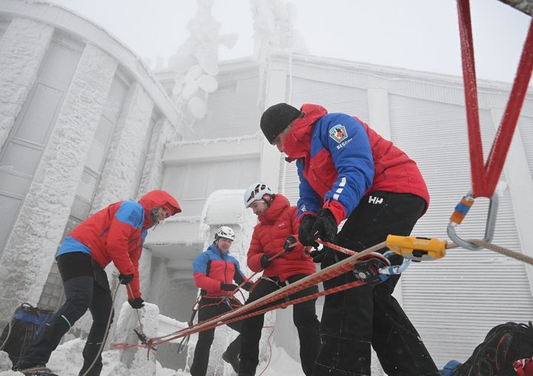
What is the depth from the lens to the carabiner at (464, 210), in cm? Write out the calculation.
Edge pixels: (471, 192), (471, 250)
True span parallel to the image plane: about 17.9 cm
Span in pixels = 250 - 192 = 58 px
Focal length: about 360 px
Distance = focal length * true span / span in pixels = 360 * 17.9 / 58 = 111.1 cm
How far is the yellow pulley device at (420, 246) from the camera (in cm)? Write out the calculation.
Edge pixels: (386, 246), (446, 251)
True span parallel to the image plane: about 21.6 cm
Span in pixels = sqrt((446 - 386)^2 + (251 - 246)^2) = 60 px
Distance = focal length * true span / span in pixels = 360 * 21.6 / 60 = 129.6 cm
